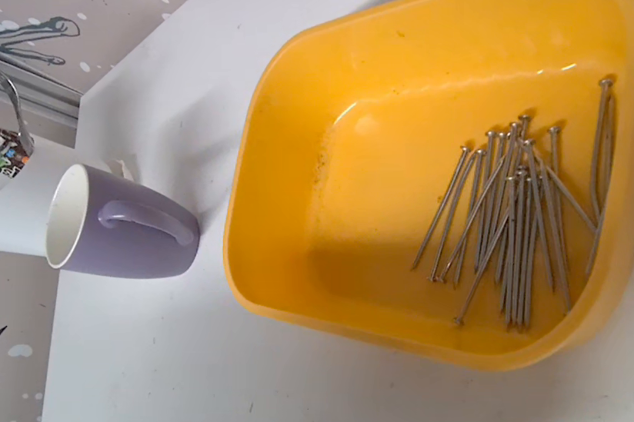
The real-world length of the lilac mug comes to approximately 12.4 centimetres.
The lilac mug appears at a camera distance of 40.9 centimetres.
